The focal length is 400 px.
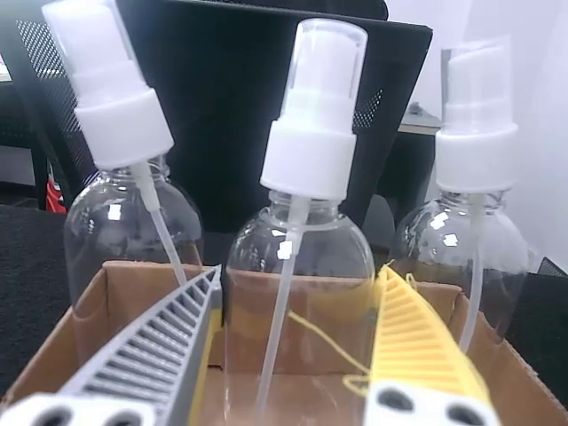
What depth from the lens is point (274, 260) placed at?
117 millimetres

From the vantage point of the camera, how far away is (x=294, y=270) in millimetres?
116

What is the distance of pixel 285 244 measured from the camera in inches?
4.60

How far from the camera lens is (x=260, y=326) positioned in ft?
0.40

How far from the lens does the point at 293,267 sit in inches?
4.58

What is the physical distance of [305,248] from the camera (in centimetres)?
11.7

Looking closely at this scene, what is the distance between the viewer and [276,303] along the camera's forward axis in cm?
11.9
